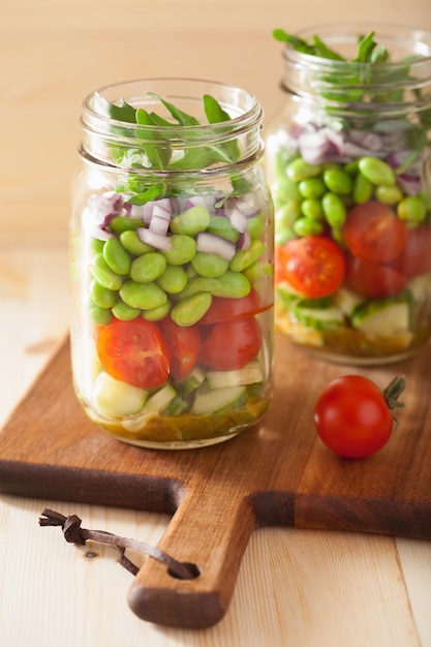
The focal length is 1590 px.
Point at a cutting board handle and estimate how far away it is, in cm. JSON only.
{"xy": [202, 548], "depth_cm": 53.1}
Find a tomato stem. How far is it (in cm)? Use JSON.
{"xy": [395, 395], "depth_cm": 59.2}
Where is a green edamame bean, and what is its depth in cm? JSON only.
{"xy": [143, 295], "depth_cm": 55.1}
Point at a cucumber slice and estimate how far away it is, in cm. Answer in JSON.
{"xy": [383, 316], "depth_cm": 64.8}
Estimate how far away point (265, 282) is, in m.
0.586
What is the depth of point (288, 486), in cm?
56.6
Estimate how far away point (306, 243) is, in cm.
63.8
